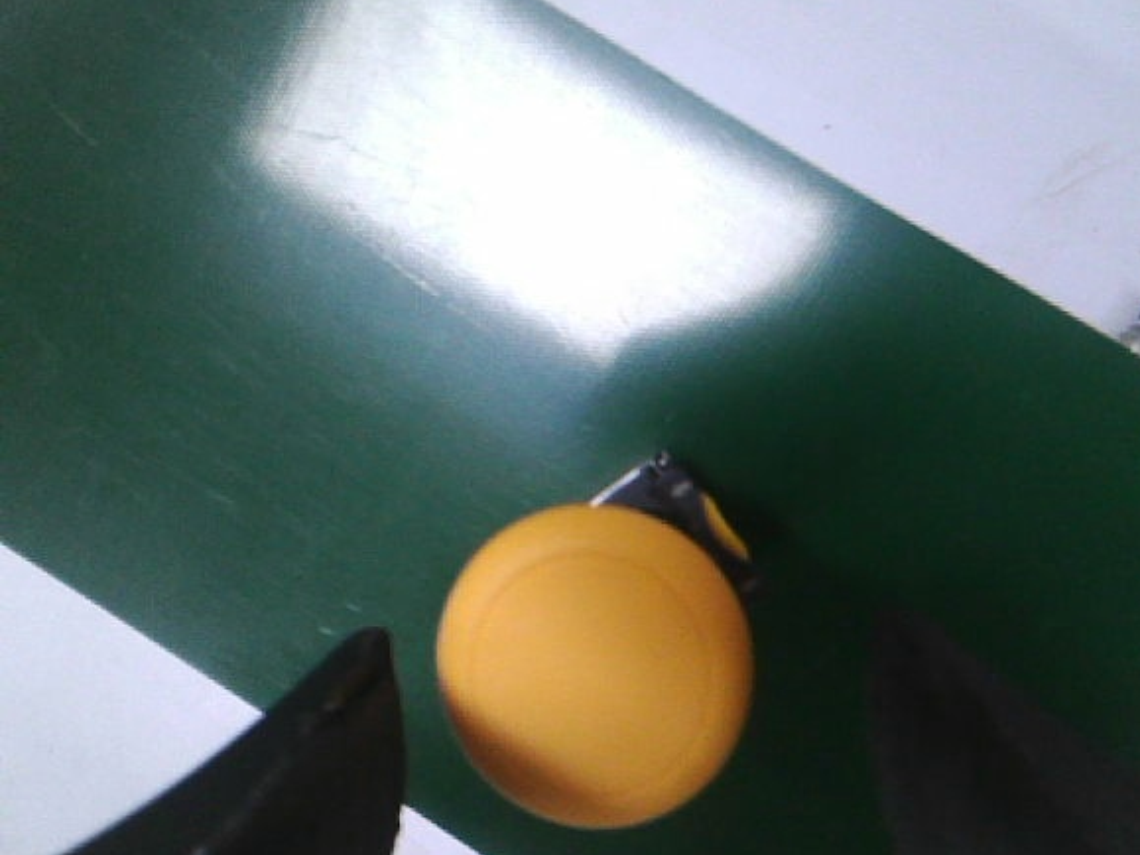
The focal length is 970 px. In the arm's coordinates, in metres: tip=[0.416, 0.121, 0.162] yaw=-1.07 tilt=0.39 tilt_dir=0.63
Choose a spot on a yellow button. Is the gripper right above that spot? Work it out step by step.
Yellow button: at (597, 649)
Spot straight below the gripper: (649, 693)
Gap right in the picture ≈ -0.006 m
Gap up in the picture ≈ 0.006 m
Picture right, in the arm's axes = (cos(yaw), sin(yaw)) = (cos(-1.07), sin(-1.07)) = (0.480, -0.877)
Picture up, in the arm's axes = (-sin(yaw), cos(yaw)) = (0.877, 0.480)
Move = gap right × picture right + gap up × picture up = -0.006 × (0.480, -0.877) + 0.006 × (0.877, 0.480) = (0.002, 0.008) m
Target = tip + move = (0.416, 0.121) + (0.002, 0.008) = (0.418, 0.129) m
Distance to move = √(0.002² + 0.008²) = 0.008 m
Lined up (within 0.02 m)? 0.008 < 0.02, so yes
